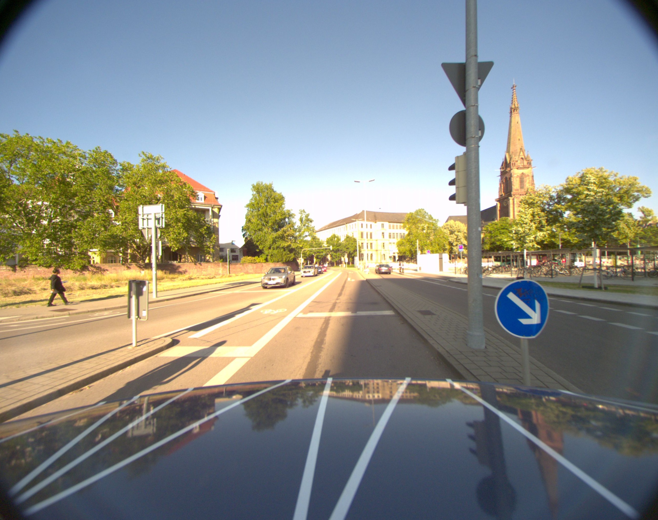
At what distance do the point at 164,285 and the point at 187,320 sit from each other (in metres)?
14.8

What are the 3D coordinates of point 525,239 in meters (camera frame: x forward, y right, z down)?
(17.93, 15.16, -1.79)

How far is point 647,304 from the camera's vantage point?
8265 mm

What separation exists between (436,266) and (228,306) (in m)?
32.9

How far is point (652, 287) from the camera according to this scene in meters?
14.3

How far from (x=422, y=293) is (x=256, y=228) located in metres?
53.1

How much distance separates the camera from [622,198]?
44.0 metres

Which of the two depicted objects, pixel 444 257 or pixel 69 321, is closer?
pixel 69 321

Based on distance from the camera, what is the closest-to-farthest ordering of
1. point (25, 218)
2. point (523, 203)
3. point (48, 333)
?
point (48, 333), point (25, 218), point (523, 203)

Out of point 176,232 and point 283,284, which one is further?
point 176,232

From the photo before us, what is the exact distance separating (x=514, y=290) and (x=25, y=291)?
27385 millimetres

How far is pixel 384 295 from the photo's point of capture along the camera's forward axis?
35.0 ft

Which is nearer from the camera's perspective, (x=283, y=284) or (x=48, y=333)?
(x=48, y=333)

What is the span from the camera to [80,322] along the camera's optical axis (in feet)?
26.7

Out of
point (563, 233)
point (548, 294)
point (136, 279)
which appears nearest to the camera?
point (548, 294)

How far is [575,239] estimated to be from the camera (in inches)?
488

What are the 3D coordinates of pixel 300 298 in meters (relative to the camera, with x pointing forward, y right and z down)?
(11.85, -1.50, 1.83)

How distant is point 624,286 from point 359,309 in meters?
19.6

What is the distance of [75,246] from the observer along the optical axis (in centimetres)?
3196

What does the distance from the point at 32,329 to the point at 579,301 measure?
1900cm

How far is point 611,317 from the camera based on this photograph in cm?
657

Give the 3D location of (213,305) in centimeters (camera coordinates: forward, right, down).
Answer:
(1088, -550, 202)

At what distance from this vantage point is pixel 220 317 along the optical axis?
8061mm
